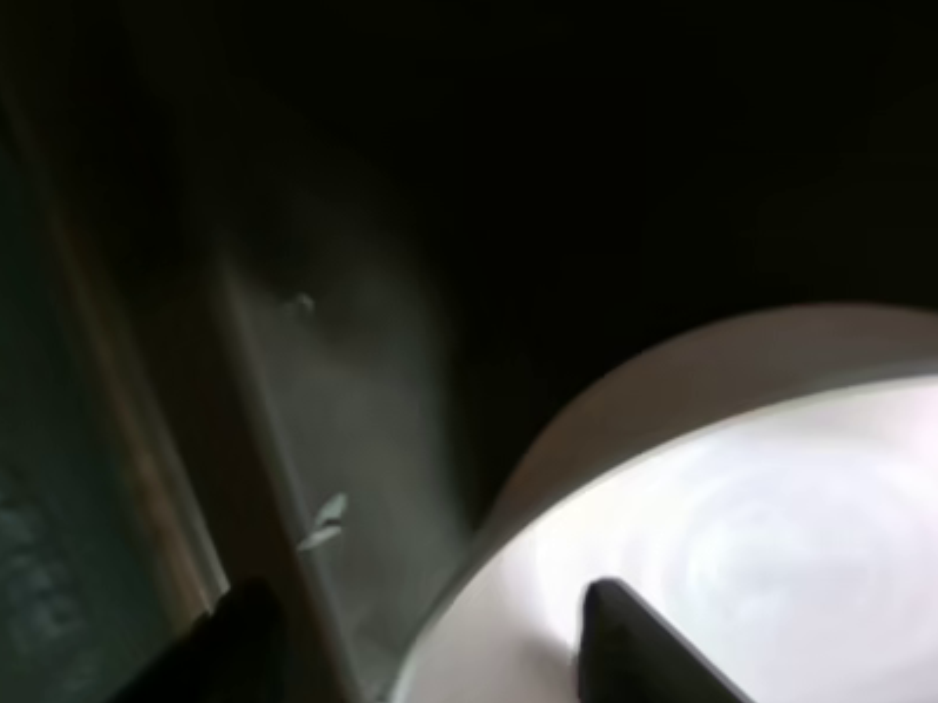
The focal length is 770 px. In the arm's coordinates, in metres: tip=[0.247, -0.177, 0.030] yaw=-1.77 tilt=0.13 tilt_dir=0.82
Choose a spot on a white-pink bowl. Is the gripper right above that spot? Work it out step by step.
White-pink bowl: pixel (840, 541)
Where the gripper would land: (442, 470)
Error right in the image ≈ 0.065 m
Error up in the image ≈ -0.008 m
Image right, in the arm's axes = (cos(yaw), sin(yaw)) = (cos(-1.77), sin(-1.77)) = (-0.198, -0.980)
Image up, in the arm's axes = (-sin(yaw), cos(yaw)) = (0.980, -0.198)
Move = error right · image right + error up · image up = 0.065 · (-0.198, -0.980) + (-0.008) · (0.980, -0.198) = (-0.021, -0.062) m
Target = tip + move = (0.247, -0.177) + (-0.021, -0.062) = (0.226, -0.239) m
Distance to move = √((-0.021)² + (-0.062)²) = 0.065 m
Lined up (within 0.02 m)? 0.065 ≥ 0.02, so no
